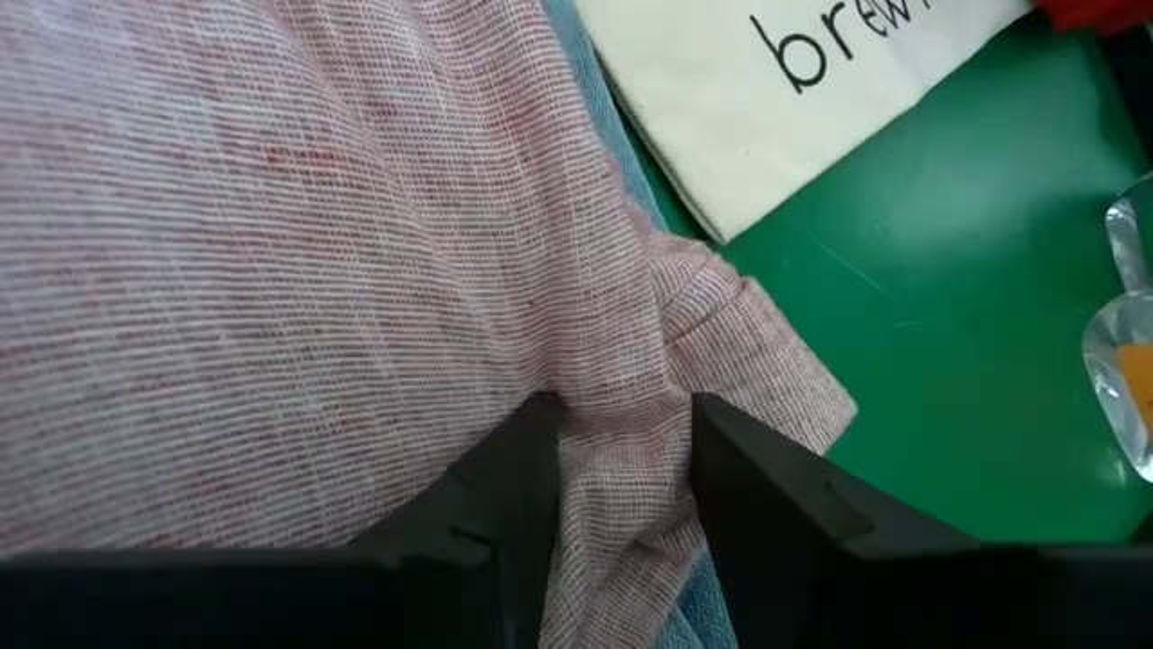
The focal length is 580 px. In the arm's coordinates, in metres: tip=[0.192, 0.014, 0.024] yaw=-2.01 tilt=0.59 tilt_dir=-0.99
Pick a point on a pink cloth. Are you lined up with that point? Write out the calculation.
Pink cloth: pixel (620, 368)
Going straight down, the gripper lands at: (623, 423)
Offset right in the image: about -0.002 m
Offset up in the image: about 0.010 m
Image right, in the arm's axes = (cos(yaw), sin(yaw)) = (cos(-2.01), sin(-2.01)) = (-0.425, -0.905)
Image up, in the arm's axes = (-sin(yaw), cos(yaw)) = (0.905, -0.425)
Move = offset right * image right + offset up * image up = -0.002 * (-0.425, -0.905) + 0.010 * (0.905, -0.425) = (0.010, -0.002) m
New position = tip + move = (0.192, 0.014) + (0.010, -0.002) = (0.202, 0.012) m
Distance to move = sqrt(0.010^2 + (-0.002)^2) = 0.010 m
Lined up (within 0.02 m)? 0.010 < 0.02, so yes
